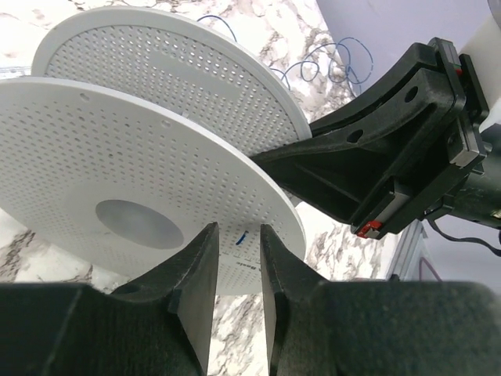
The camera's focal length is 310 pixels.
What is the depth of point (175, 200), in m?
0.15
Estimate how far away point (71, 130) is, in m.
0.12
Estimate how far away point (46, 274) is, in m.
0.24
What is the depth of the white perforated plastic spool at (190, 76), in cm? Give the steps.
Actual span: about 14.1 cm
Opposite edges: (57, 26), (306, 120)
Span in the image = sqrt((306 - 57)^2 + (120 - 26)^2) = 266 px
Distance from the camera = focal length * actual span / span in the image = 310 * 14.1 / 266 = 16.4 cm
